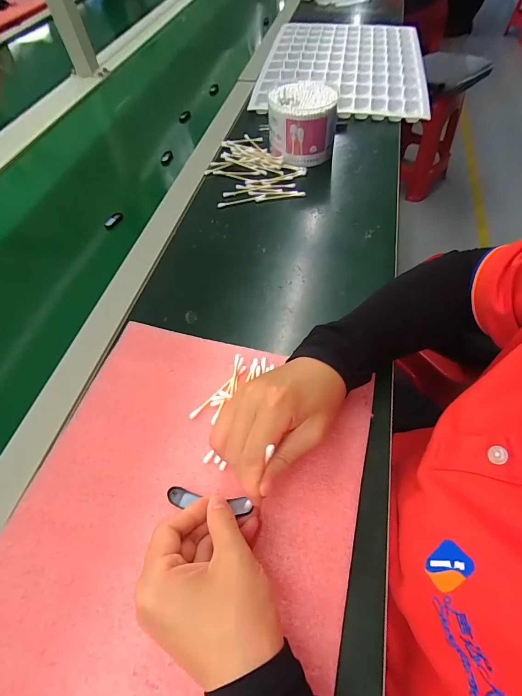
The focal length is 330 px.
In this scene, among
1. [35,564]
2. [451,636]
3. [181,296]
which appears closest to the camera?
[451,636]

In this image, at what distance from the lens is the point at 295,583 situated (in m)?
0.22

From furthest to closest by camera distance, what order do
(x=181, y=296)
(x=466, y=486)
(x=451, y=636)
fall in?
(x=181, y=296) → (x=466, y=486) → (x=451, y=636)

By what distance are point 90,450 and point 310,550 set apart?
19.7 centimetres

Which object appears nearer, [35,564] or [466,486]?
[466,486]

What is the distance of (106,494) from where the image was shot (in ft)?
0.87

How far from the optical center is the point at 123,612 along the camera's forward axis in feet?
0.71

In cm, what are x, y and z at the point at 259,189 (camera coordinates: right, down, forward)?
(0.1, -23.1, 52.4)

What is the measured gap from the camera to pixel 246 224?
482mm

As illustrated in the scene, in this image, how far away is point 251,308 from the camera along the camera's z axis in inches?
15.81

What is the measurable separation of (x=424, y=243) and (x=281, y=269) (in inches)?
85.76

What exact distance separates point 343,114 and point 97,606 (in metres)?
0.77

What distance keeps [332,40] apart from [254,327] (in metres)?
0.84

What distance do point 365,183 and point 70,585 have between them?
0.61 m

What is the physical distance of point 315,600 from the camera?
0.21 meters

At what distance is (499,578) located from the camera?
14.3 cm

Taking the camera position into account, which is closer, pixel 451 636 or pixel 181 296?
pixel 451 636

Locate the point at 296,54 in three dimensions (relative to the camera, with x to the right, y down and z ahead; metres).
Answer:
(0.081, -0.625, 0.779)

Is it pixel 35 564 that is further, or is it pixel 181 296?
pixel 181 296

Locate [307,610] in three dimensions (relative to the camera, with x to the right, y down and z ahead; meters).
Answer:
(0.032, 0.180, 0.211)

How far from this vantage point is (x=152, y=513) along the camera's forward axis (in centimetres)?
25.3

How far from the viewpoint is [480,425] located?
0.22 metres

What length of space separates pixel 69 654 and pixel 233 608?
0.13 metres
